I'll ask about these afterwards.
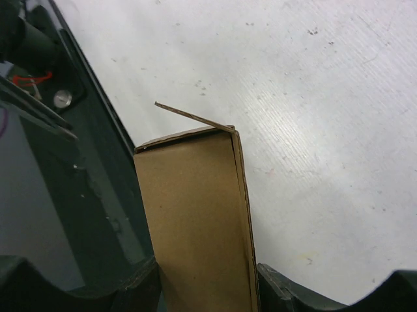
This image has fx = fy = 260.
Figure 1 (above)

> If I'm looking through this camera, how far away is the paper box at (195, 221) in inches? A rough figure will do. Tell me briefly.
I'd say 5 in.
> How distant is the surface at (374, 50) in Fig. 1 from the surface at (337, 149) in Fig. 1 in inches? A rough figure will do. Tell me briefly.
Approximately 5 in.
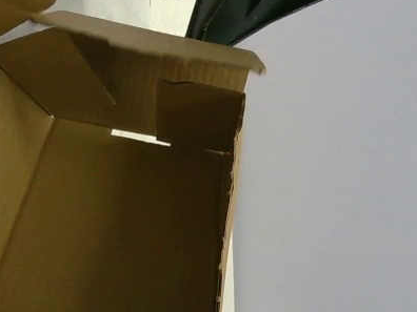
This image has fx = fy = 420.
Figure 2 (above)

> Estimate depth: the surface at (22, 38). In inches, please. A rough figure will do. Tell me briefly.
I'd say 6 in.
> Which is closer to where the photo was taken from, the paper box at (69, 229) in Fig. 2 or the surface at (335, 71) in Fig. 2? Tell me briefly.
The paper box at (69, 229) in Fig. 2 is nearer the lens.
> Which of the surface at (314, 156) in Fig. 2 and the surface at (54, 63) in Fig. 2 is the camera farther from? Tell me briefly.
the surface at (314, 156) in Fig. 2
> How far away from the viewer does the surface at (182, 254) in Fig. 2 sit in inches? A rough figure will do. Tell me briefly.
Approximately 7 in.
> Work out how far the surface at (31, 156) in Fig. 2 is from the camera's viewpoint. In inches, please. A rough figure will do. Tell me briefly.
Its depth is about 7 in.
